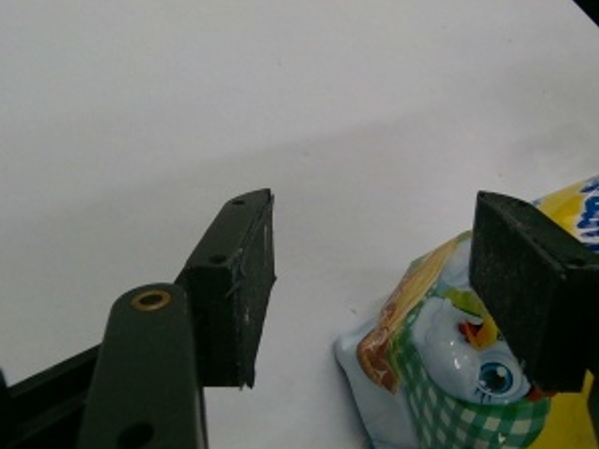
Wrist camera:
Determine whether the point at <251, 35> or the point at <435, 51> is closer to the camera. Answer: the point at <251, 35>
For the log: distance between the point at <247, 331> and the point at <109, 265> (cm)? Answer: 12.4cm
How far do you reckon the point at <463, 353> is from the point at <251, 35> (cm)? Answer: 24.4cm
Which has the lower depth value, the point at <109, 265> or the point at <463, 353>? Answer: the point at <463, 353>
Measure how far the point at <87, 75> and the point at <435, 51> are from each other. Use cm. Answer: 27.2cm
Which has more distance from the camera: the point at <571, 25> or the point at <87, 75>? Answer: the point at <571, 25>
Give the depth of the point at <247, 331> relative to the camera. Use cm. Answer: 8.6cm
